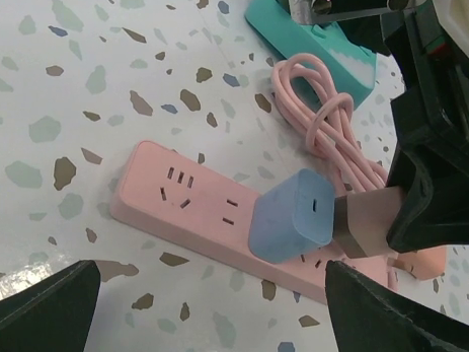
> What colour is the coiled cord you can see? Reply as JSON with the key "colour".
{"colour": "pink"}
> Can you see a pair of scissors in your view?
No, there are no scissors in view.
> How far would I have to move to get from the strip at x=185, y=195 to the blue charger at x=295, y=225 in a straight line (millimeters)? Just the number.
64
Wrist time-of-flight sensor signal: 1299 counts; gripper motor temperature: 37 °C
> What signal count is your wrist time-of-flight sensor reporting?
1299 counts
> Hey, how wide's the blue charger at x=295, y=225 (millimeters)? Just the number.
48
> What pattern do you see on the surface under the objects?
It has a speckled, terrazzo-like pattern of irregular brown and grey-green chips on a pale background.
